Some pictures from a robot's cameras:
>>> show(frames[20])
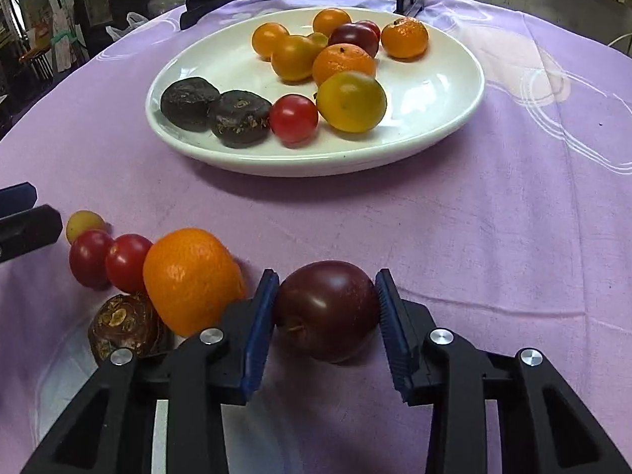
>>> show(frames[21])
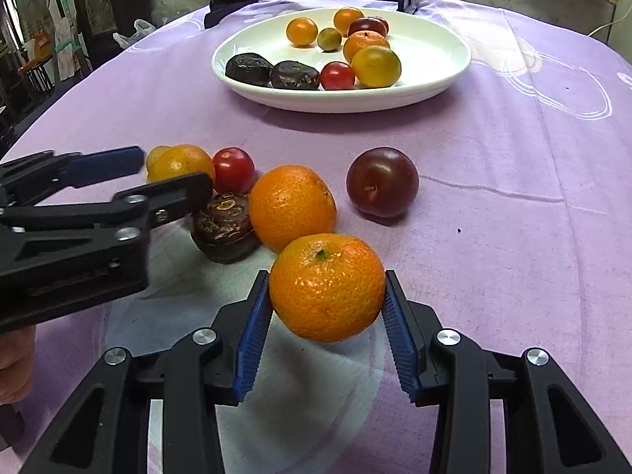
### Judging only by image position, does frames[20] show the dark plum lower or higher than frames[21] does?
lower

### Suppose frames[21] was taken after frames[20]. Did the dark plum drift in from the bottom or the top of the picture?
the bottom

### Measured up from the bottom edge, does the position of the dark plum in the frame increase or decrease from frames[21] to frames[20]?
decrease

